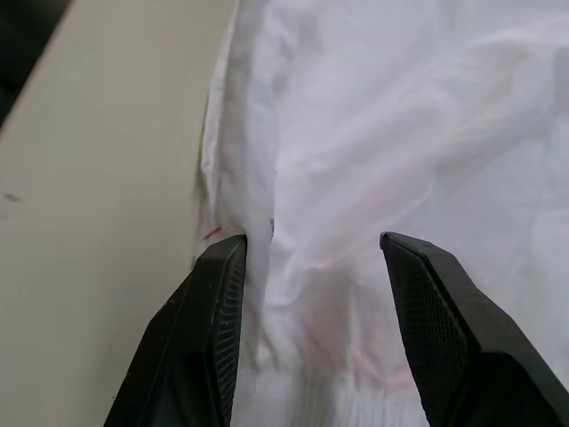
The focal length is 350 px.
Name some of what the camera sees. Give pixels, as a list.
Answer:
- shorts (400, 134)

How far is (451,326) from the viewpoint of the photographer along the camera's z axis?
0.064 metres

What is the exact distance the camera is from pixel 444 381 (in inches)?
2.62

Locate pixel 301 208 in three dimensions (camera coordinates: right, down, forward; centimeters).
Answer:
(0.7, -0.2, 11.8)

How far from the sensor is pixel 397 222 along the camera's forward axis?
0.122m

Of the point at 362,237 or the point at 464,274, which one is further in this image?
the point at 362,237

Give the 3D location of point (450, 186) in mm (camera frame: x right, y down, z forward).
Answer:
(62, -10, 128)

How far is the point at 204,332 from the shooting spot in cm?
6.2

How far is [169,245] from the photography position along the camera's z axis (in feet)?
0.377

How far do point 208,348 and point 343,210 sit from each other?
0.242 feet

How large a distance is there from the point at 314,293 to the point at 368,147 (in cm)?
5.8

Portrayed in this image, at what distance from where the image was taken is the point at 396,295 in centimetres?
9.2

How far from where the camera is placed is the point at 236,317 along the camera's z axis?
81mm

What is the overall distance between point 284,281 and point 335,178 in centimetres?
4.1

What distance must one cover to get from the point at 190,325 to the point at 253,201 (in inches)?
1.88

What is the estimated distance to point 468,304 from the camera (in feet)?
0.211

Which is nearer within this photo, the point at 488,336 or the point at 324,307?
the point at 488,336
